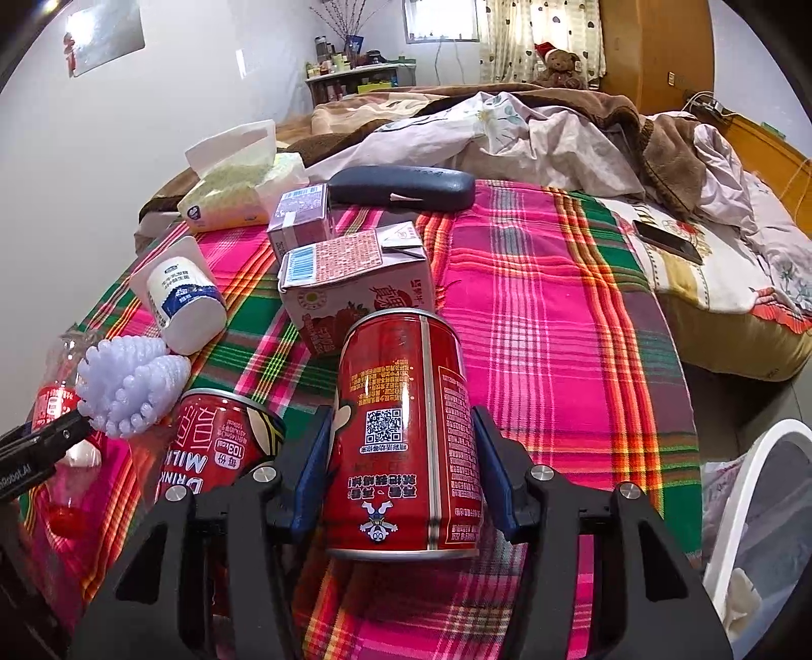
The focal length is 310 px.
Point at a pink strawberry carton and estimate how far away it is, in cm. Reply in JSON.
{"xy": [334, 283], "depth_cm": 13.5}
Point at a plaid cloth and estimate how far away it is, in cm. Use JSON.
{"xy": [551, 305], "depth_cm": 17.4}
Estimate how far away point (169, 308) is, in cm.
15.3
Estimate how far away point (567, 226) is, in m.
0.23
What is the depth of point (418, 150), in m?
0.43
